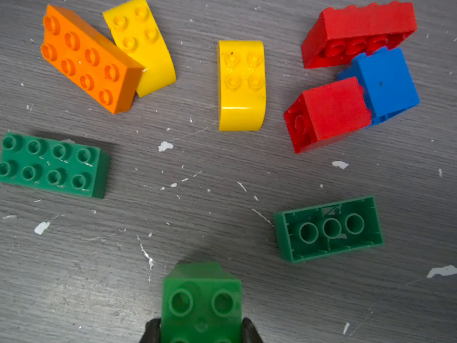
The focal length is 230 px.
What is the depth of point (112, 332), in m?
0.161
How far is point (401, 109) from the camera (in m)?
0.149
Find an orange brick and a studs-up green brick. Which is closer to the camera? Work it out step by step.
Orange brick: at (76, 48), depth ~ 14.4 cm
Studs-up green brick: at (202, 290), depth ~ 8.7 cm
Comparison: 8.7 < 14.4
Closer to the camera: studs-up green brick
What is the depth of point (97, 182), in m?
0.154
